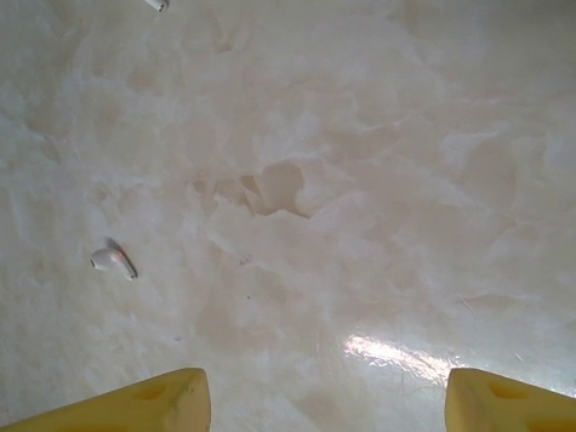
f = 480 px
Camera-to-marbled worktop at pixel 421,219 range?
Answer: about 0.197 meters
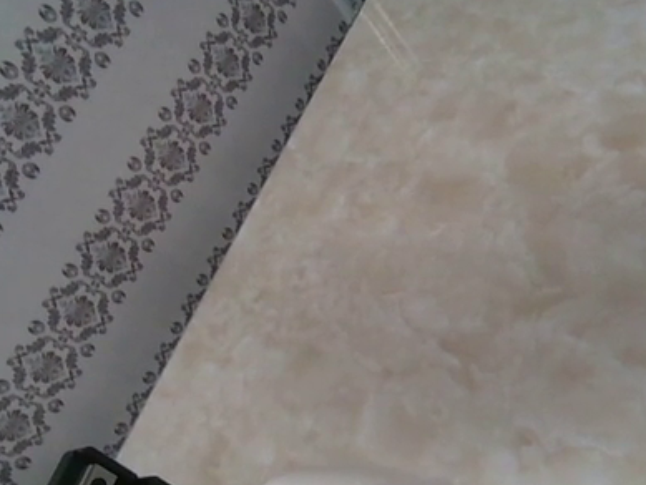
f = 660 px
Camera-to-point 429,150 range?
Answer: about 0.585 meters
